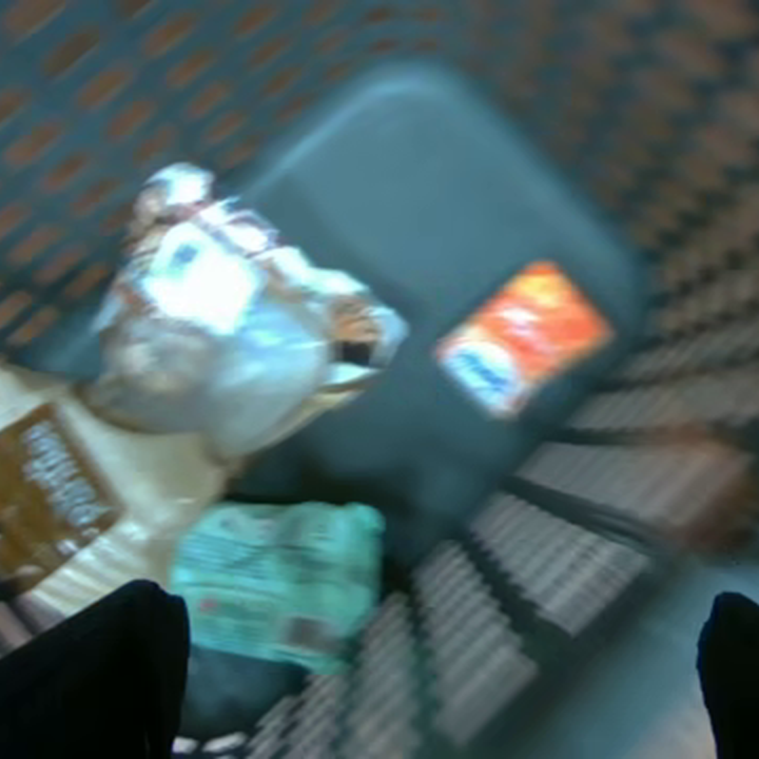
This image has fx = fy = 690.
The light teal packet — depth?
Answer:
0.326 metres.
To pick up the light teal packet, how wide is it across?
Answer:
My estimate is 0.071 metres.
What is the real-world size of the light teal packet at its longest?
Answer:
Maybe 0.103 metres.
